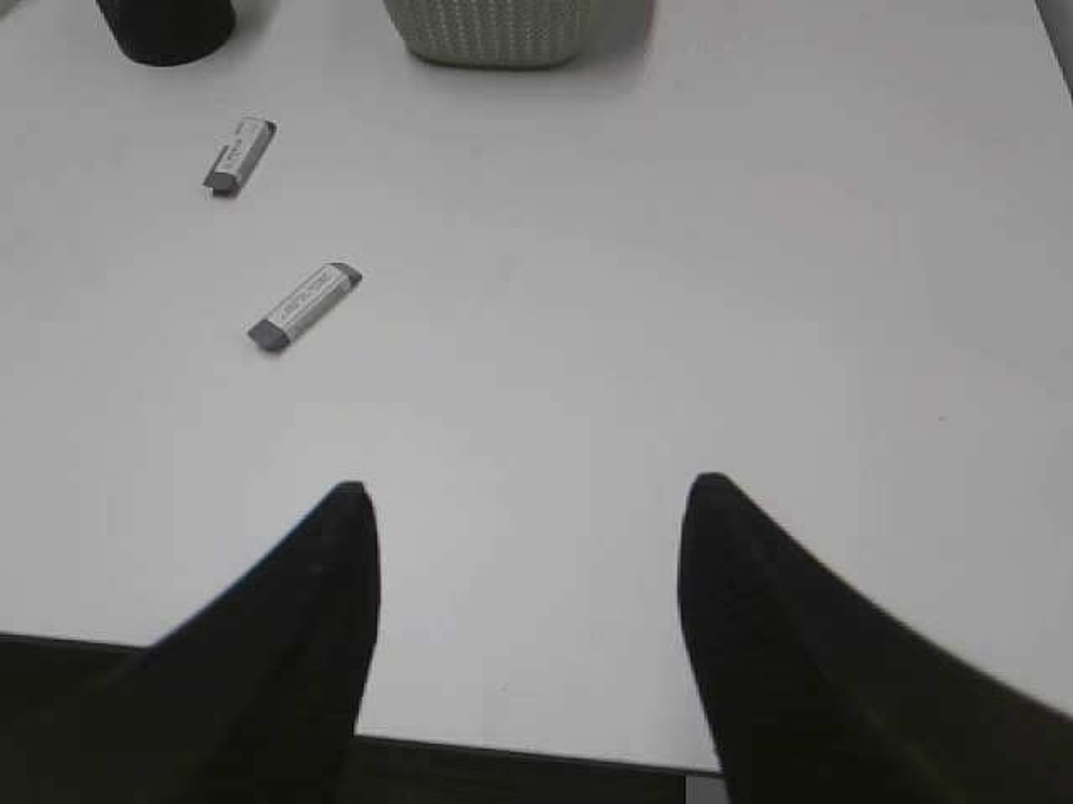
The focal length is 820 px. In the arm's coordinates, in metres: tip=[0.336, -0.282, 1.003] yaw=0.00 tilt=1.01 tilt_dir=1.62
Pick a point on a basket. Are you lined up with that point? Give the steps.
Basket: at (523, 34)
Where the gripper would land if it went straight down: (566, 771)
Offset right in the picture ~ -0.011 m
Offset up in the picture ~ 0.392 m
Picture right, in the arm's axes = (cos(yaw), sin(yaw)) = (cos(0.00), sin(0.00)) = (1.000, 0.000)
Picture up, in the arm's axes = (-sin(yaw), cos(yaw)) = (0.000, 1.000)
Move = offset right * picture right + offset up * picture up = -0.011 * (1.000, 0.000) + 0.392 * (0.000, 1.000) = (-0.011, 0.392) m
Target = tip + move = (0.336, -0.282) + (-0.011, 0.392) = (0.325, 0.110) m
Distance to move = sqrt((-0.011)**2 + 0.392**2) = 0.392 m
Lined up (within 0.02 m)? 0.392 >= 0.02, so no
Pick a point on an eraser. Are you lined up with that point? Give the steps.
Eraser: at (237, 159)
Where the gripper would land if it went straight down: (566, 771)
Offset right in the picture ~ -0.176 m
Offset up in the picture ~ 0.316 m
Picture right, in the arm's axes = (cos(yaw), sin(yaw)) = (cos(0.00), sin(0.00)) = (1.000, 0.000)
Picture up, in the arm's axes = (-sin(yaw), cos(yaw)) = (0.000, 1.000)
Move = offset right * picture right + offset up * picture up = -0.176 * (1.000, 0.000) + 0.316 * (0.000, 1.000) = (-0.176, 0.316) m
Target = tip + move = (0.336, -0.282) + (-0.176, 0.316) = (0.160, 0.034) m
Distance to move = sqrt((-0.176)**2 + 0.316**2) = 0.362 m
Lined up (within 0.02 m)? 0.362 >= 0.02, so no
